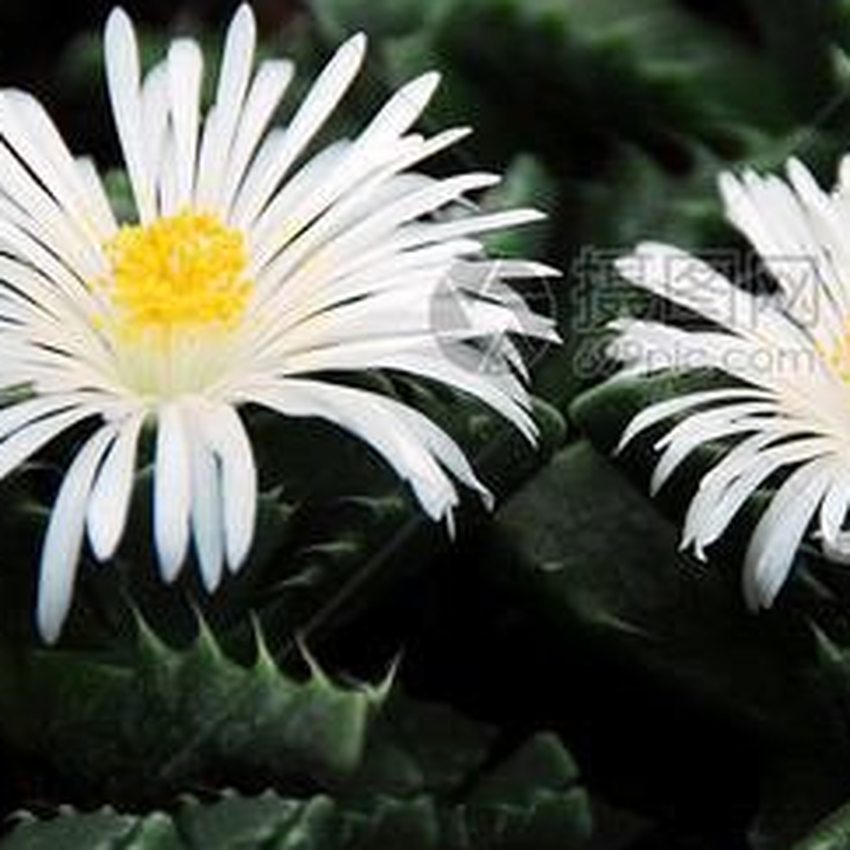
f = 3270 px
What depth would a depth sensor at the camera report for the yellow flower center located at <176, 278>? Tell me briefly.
22.6 cm, roughly.

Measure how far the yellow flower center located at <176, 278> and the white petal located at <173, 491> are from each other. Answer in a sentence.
They're about 2.1 cm apart.

